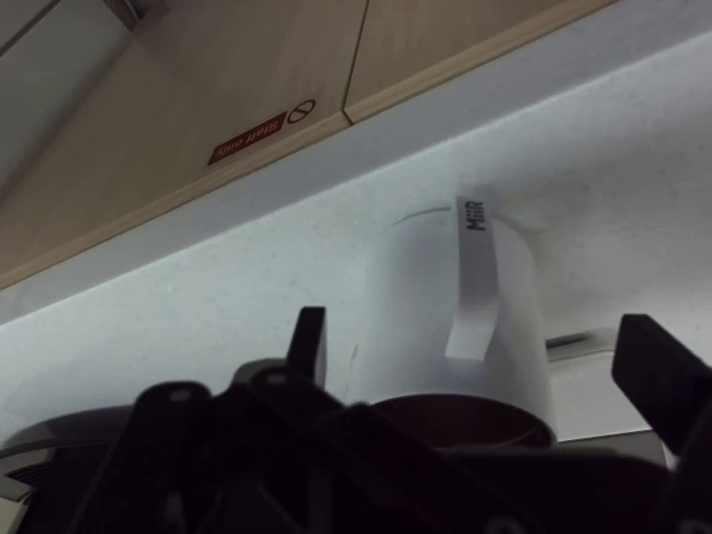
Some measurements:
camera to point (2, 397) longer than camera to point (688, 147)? Yes
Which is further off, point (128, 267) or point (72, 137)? It would be point (72, 137).
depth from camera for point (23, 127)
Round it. Looks like 0.77 m.
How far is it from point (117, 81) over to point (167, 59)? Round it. Best guess: 0.14 m.
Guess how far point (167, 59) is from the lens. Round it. 0.70 m, roughly.
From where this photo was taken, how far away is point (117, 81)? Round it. 0.80 m from the camera.
